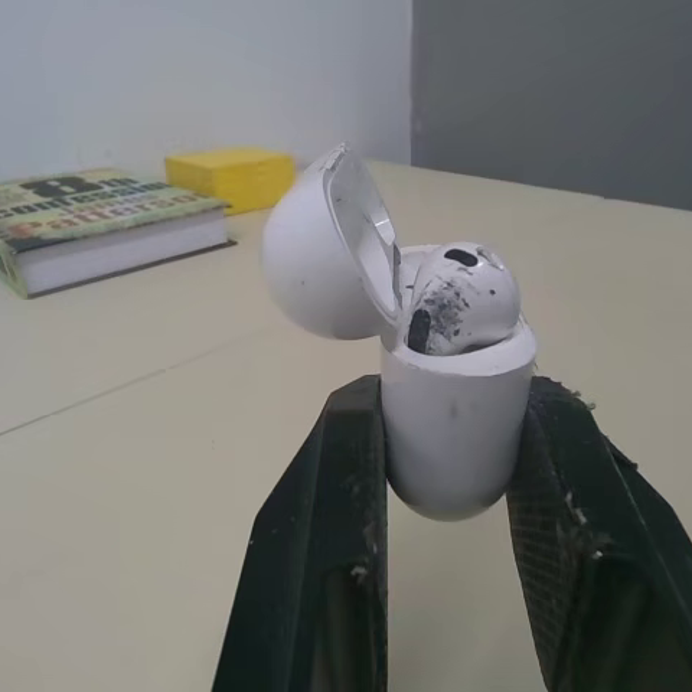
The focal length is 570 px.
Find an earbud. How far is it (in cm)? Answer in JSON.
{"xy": [464, 309], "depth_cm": 7.1}
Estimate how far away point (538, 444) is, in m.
0.071
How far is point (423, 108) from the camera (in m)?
0.938
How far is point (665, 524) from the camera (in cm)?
6.3
